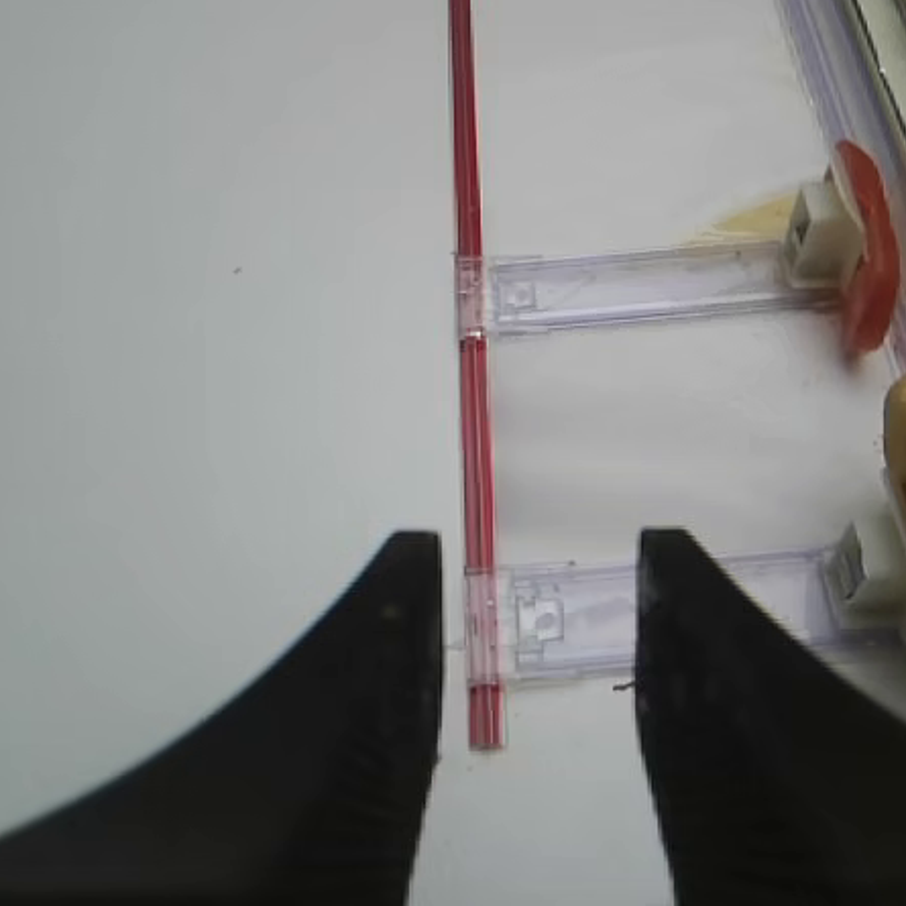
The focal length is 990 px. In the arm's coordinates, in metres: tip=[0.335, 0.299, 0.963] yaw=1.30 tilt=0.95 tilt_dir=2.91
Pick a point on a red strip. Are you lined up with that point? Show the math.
Red strip: pixel (471, 345)
Going straight down, the gripper lands at: (570, 845)
Offset right in the picture ≈ -0.035 m
Offset up in the picture ≈ 0.179 m
Picture right, in the arm's axes = (cos(yaw), sin(yaw)) = (cos(1.30), sin(1.30)) = (0.267, 0.964)
Picture up, in the arm's axes = (-sin(yaw), cos(yaw)) = (-0.964, 0.267)
Move = offset right · picture right + offset up · picture up = -0.035 · (0.267, 0.964) + 0.179 · (-0.964, 0.267) = (-0.182, 0.014) m
New position = tip + move = (0.335, 0.299) + (-0.182, 0.014) = (0.153, 0.313) m
Length of the move = √((-0.182)² + 0.014²) = 0.183 m
Lined up (within 0.02 m)? 0.183 ≥ 0.02, so no
